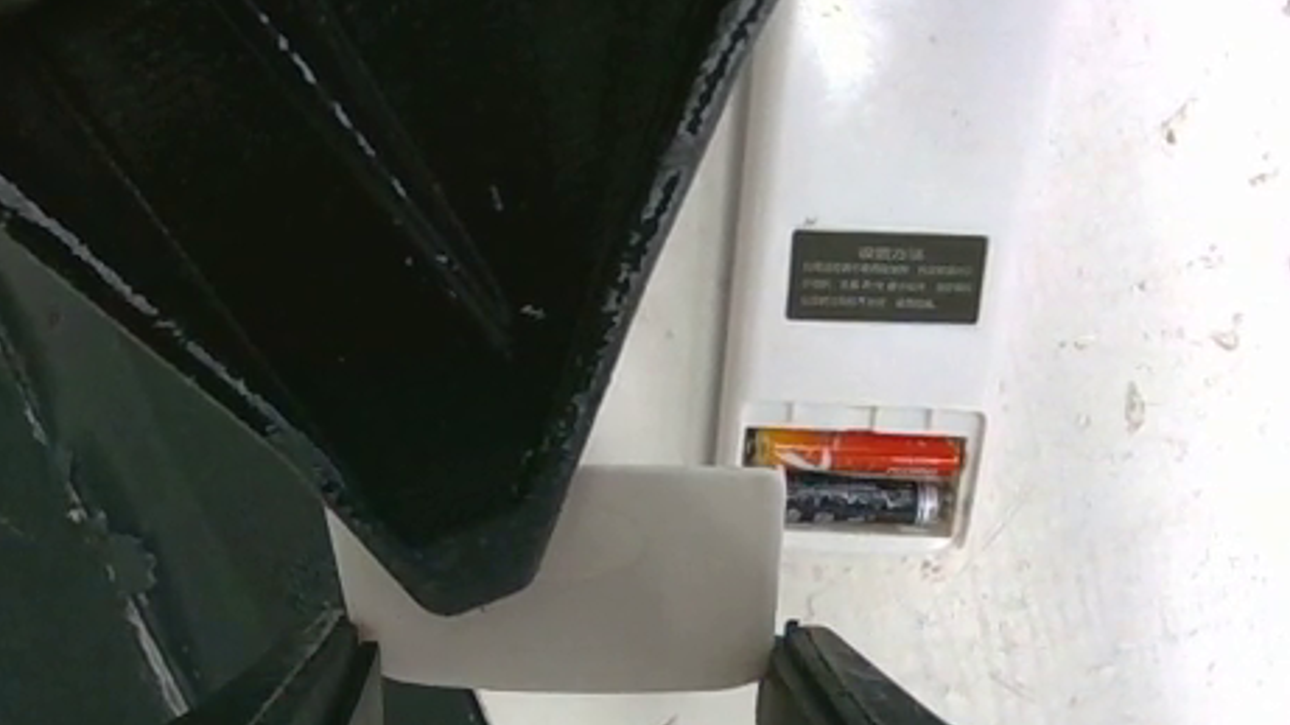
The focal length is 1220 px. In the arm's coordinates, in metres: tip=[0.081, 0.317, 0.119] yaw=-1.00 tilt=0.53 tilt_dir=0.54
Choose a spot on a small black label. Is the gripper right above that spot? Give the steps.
Small black label: pixel (868, 278)
Spot straight below the gripper: (568, 633)
Error right in the image: about 0.057 m
Error up in the image: about 0.026 m
Image right, in the arm's axes = (cos(yaw), sin(yaw)) = (cos(-1.00), sin(-1.00)) = (0.540, -0.841)
Image up, in the arm's axes = (-sin(yaw), cos(yaw)) = (0.841, 0.540)
Move = error right * image right + error up * image up = 0.057 * (0.540, -0.841) + 0.026 * (0.841, 0.540) = (0.053, -0.034) m
Goal = tip + move = (0.081, 0.317) + (0.053, -0.034) = (0.134, 0.283) m
Distance to move = sqrt(0.053^2 + (-0.034)^2) = 0.063 m
Lined up (within 0.02 m)? 0.063 >= 0.02, so no
